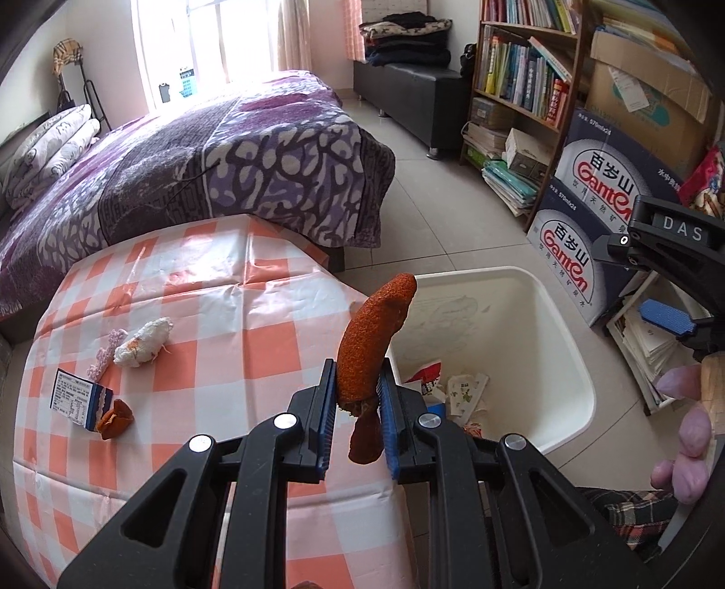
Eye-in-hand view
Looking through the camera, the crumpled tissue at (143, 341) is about 22.9 cm away.
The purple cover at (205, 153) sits 38.2 cm from the camera.
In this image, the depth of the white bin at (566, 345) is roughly 25.6 cm.
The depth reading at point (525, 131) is 78.2 cm.
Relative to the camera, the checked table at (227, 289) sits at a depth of 30.1 cm.
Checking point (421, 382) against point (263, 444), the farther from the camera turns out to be point (421, 382).
